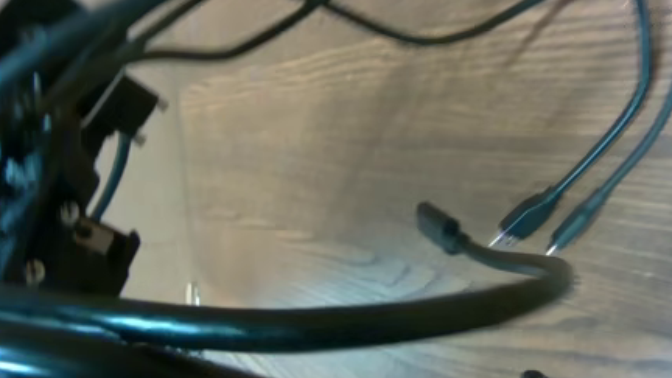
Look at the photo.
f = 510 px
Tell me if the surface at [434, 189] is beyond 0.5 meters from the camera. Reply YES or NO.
NO
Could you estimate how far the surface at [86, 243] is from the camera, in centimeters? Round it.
about 18 centimeters
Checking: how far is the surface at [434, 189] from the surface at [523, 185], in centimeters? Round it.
about 7 centimeters
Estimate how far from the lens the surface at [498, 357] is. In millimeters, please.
about 302 millimeters
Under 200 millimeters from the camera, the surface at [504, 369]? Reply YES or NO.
NO
